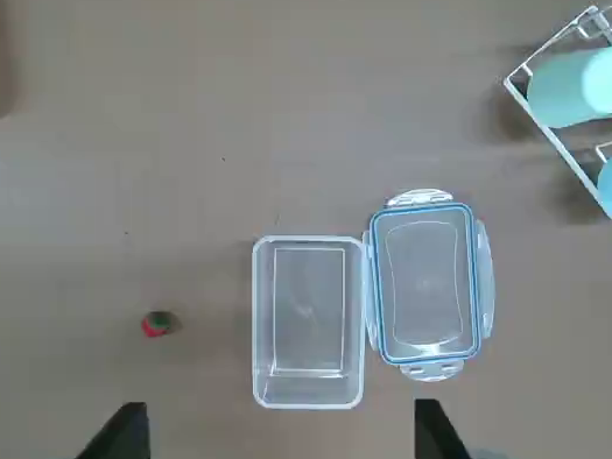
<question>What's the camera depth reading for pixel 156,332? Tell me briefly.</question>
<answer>Depth: 57.2 centimeters.</answer>
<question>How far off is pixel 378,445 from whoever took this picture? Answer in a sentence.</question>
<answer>It's roughly 58.4 centimeters from the lens.</answer>
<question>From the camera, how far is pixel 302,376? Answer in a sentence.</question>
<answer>The camera is 58.2 centimeters from pixel 302,376.</answer>
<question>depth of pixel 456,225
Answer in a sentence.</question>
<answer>I'd say 56.9 centimeters.</answer>
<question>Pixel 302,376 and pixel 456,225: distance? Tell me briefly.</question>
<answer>Estimated: 27.8 centimeters.</answer>
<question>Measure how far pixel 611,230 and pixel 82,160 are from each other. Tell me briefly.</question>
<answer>Best guess: 67.8 centimeters.</answer>
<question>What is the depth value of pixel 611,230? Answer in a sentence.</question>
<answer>It's about 56.7 centimeters away.</answer>
